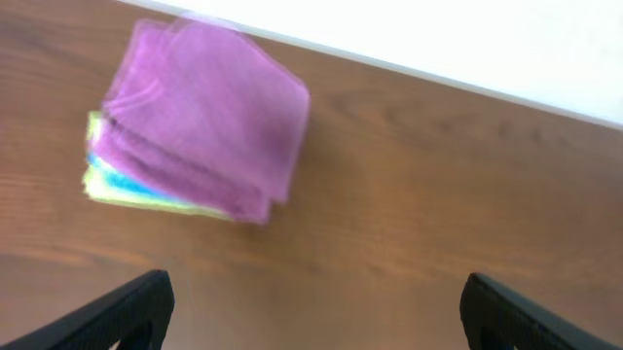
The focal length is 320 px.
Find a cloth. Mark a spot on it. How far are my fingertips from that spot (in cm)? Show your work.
Where the fingertips would meet: pixel (310, 287), depth ≈ 9.5 cm
Cloth: pixel (206, 103), depth ≈ 26.1 cm
Forward = object depth - fingertip depth = 26.1 - 9.5 = 16.6 cm
Right of the fingertips ≈ -8.8 cm
Down from the fingertips ≈ -9.4 cm
Total distance = sqrt(forward^2 + right^2 + down^2) = sqrt(16.6^2 + (-8.8)^2 + (-9.4)^2) = 21.0 cm
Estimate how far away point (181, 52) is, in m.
0.254
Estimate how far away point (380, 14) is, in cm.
48.0
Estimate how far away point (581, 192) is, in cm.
59.5
